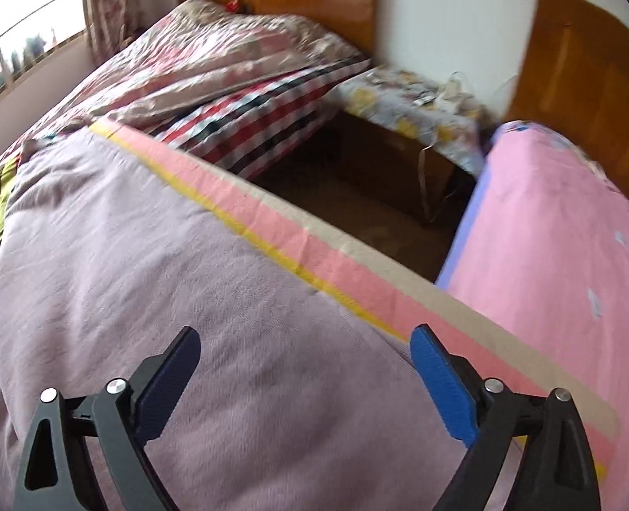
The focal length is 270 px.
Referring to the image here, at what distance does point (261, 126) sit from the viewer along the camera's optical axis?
0.730 meters

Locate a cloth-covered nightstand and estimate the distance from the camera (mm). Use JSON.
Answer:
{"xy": [416, 99], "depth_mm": 772}

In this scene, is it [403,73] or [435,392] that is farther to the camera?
[403,73]

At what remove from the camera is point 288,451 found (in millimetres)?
110

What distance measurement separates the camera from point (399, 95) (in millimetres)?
786

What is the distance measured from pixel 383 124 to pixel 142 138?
2.418ft

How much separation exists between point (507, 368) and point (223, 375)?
171 mm

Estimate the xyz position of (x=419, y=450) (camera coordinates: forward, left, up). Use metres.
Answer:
(0.107, -0.055, -0.101)

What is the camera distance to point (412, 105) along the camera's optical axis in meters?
0.745

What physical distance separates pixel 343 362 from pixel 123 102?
1.012 metres

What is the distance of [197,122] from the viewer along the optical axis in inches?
25.22

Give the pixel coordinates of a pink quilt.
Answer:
[571,228]

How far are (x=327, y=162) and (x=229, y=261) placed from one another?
1.022 meters

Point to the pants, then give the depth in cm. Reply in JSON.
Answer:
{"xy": [172, 272], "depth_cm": 15.9}

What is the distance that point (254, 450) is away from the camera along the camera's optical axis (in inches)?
4.34

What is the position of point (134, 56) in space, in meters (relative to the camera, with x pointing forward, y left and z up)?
(0.991, 1.021, 1.144)

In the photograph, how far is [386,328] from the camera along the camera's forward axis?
149mm

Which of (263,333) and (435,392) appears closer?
(435,392)

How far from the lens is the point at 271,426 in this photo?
0.117 m

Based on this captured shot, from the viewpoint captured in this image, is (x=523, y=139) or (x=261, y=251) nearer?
(x=261, y=251)
